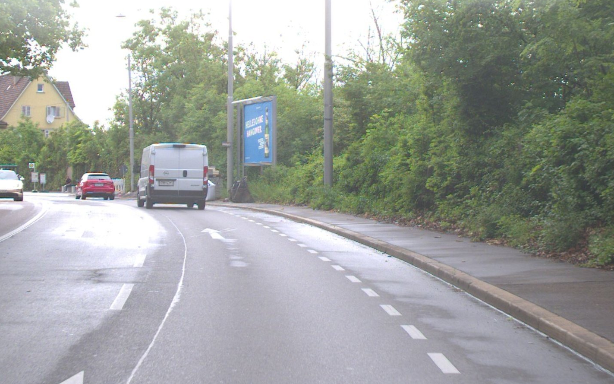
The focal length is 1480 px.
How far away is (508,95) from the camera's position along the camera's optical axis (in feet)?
93.4

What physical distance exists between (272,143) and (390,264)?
41873 mm

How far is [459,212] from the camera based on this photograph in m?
30.6

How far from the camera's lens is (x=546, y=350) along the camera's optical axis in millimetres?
11795

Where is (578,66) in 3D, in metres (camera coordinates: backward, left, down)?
(-28.17, -5.16, -2.37)

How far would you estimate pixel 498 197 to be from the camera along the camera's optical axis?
27643 mm

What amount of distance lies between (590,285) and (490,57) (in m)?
12.5

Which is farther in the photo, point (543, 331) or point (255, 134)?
point (255, 134)

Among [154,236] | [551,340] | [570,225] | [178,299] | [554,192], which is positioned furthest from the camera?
[154,236]

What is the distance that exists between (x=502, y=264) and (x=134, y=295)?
5591mm

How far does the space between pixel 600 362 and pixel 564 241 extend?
33.5ft

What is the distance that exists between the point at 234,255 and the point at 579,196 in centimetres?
530

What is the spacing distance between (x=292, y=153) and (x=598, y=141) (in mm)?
44998

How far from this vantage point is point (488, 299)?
16.4 meters

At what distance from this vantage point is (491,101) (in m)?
28.7

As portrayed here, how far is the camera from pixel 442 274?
19.6m

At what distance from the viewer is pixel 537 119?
26.4m

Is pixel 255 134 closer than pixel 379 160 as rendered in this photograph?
No

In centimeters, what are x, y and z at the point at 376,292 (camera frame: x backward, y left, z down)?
(-1665, -78, 112)

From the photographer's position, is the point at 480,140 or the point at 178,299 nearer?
the point at 178,299

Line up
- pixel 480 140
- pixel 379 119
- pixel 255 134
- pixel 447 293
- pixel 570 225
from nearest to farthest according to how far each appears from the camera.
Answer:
pixel 447 293 → pixel 570 225 → pixel 480 140 → pixel 379 119 → pixel 255 134

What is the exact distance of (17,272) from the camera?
1887 centimetres

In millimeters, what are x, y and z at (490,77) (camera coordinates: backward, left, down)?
(-28522, -3536, -2194)
